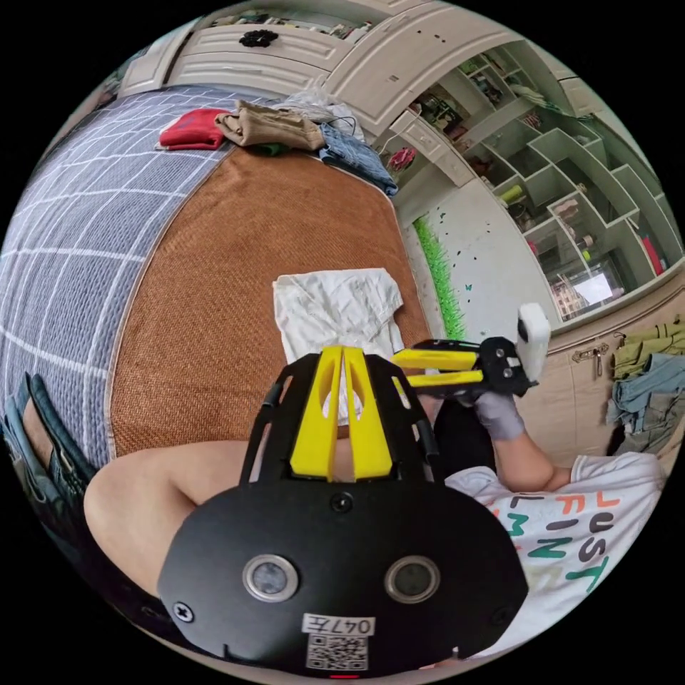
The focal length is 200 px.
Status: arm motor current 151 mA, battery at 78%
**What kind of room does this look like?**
A bedroom

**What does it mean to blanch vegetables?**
Boil briefly, then chill in ice water

**Depth estimate for the spot at (222,467), please.**
Approx. 18.8 cm

**In this image, which is closer: the spot at (442,196) or the spot at (403,308)?**
The spot at (403,308)

**Are the camera and the point at (335,310) more than 90 cm apart? Answer yes or no.**
No

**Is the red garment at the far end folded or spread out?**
Folded

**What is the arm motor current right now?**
The arm motor current is 151 mA.

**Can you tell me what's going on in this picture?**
A fisheye view shows black and yellow grippers near a white garment on a brown mat, with a seated person, folded clothes and shelves around it.

